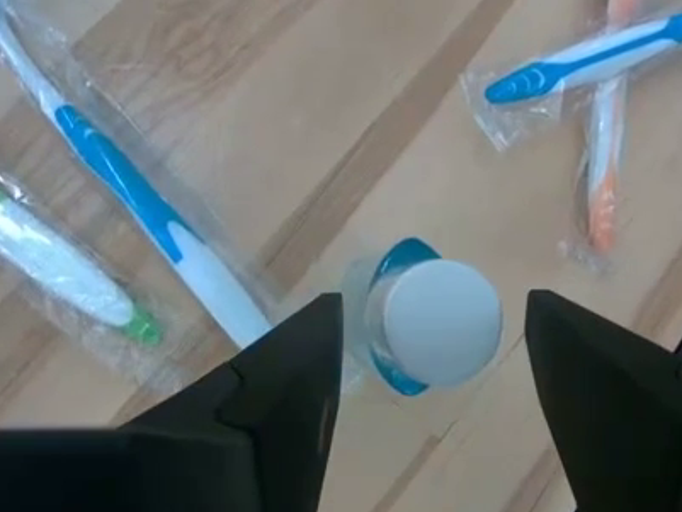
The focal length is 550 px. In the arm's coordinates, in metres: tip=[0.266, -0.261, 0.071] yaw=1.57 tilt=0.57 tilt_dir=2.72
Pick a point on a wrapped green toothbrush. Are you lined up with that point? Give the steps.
Wrapped green toothbrush: pixel (5, 228)
Going straight down, the gripper lands at: (442, 312)
Gap right in the picture ~ -0.109 m
Gap up in the picture ~ 0.024 m
Picture right, in the arm's axes = (cos(yaw), sin(yaw)) = (cos(1.57), sin(1.57)) = (0.001, 1.000)
Picture up, in the arm's axes = (-sin(yaw), cos(yaw)) = (-1.000, 0.001)
Move = gap right * picture right + gap up * picture up = -0.109 * (0.001, 1.000) + 0.024 * (-1.000, 0.001) = (-0.024, -0.109) m
Goal = tip + move = (0.266, -0.261) + (-0.024, -0.109) = (0.242, -0.370) m
Length of the move = sqrt((-0.024)**2 + (-0.109)**2) = 0.112 m
Lined up (within 0.02 m)? 0.112 >= 0.02, so no
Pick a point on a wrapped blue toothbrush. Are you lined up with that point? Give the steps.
Wrapped blue toothbrush: pixel (118, 179)
Going straight down, the gripper lands at: (442, 312)
Gap right in the picture ~ -0.078 m
Gap up in the picture ~ 0.040 m
Picture right, in the arm's axes = (cos(yaw), sin(yaw)) = (cos(1.57), sin(1.57)) = (0.001, 1.000)
Picture up, in the arm's axes = (-sin(yaw), cos(yaw)) = (-1.000, 0.001)
Move = gap right * picture right + gap up * picture up = -0.078 * (0.001, 1.000) + 0.040 * (-1.000, 0.001) = (-0.040, -0.078) m
Goal = tip + move = (0.266, -0.261) + (-0.040, -0.078) = (0.226, -0.339) m
Length of the move = sqrt((-0.040)**2 + (-0.078)**2) = 0.088 m
Lined up (within 0.02 m)? 0.088 >= 0.02, so no
